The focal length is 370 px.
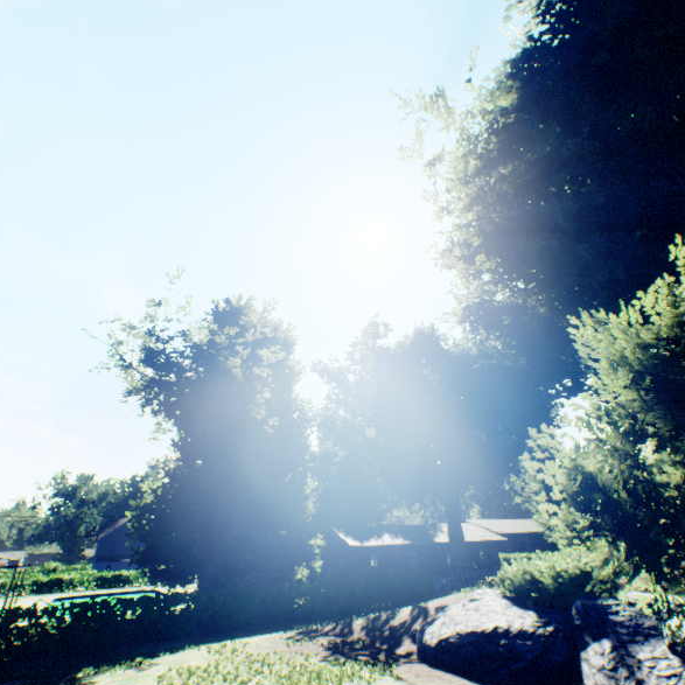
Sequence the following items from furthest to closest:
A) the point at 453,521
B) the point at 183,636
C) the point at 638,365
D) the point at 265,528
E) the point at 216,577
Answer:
the point at 453,521 → the point at 265,528 → the point at 216,577 → the point at 183,636 → the point at 638,365

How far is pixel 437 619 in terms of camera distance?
9843mm

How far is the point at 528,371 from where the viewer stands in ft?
89.4

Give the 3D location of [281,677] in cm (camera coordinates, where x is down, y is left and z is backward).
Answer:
(737, 133, -798)

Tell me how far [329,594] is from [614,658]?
60.4 feet

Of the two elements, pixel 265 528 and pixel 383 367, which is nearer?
pixel 265 528

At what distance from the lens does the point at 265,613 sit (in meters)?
19.7

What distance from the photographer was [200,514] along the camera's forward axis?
22357 millimetres

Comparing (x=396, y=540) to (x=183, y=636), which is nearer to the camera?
(x=183, y=636)

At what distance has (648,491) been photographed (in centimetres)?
363

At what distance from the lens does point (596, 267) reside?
777 inches

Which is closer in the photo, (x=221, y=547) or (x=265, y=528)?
(x=221, y=547)

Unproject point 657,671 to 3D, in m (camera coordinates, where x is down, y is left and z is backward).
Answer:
(5.41, -5.16, -5.86)

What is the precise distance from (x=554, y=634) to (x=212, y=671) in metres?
7.92

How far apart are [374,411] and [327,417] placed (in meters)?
5.84

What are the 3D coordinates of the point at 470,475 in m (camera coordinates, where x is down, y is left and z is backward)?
(15.16, -14.52, -41.53)

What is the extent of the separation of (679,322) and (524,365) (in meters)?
26.9

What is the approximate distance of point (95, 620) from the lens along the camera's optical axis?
1560cm

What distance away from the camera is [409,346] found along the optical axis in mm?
39888

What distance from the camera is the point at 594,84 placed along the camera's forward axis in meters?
16.8

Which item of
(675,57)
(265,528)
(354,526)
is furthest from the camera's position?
(354,526)

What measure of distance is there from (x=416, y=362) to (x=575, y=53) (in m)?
29.6

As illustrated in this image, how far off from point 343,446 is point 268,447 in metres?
15.8
